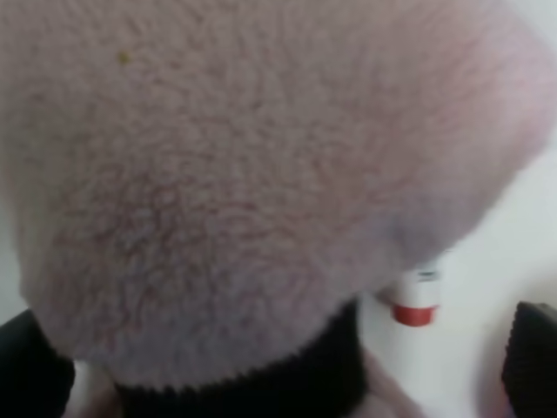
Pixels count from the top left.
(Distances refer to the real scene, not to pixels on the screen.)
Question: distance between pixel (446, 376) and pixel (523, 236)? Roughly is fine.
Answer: 5 centimeters.

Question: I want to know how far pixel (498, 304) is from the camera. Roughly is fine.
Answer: 16 centimeters.

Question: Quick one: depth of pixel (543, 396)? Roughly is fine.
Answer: 11 centimeters.

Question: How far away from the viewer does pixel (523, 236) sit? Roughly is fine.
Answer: 16 centimeters.

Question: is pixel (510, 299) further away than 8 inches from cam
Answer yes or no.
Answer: No.

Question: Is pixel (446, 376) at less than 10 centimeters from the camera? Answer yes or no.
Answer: No.

